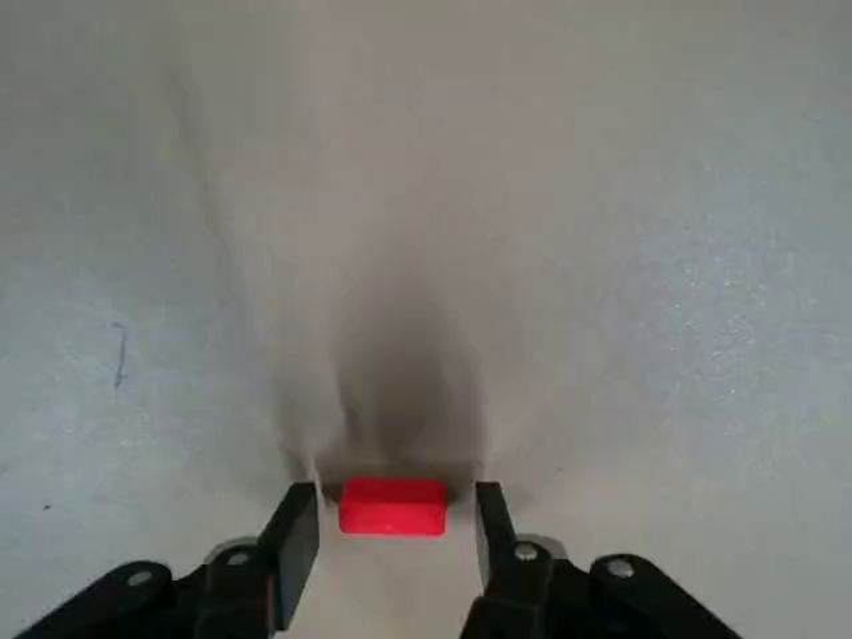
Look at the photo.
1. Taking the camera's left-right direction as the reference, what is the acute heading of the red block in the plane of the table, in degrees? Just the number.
0
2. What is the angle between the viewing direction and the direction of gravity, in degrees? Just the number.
16
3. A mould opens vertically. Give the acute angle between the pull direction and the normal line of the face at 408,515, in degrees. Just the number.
7
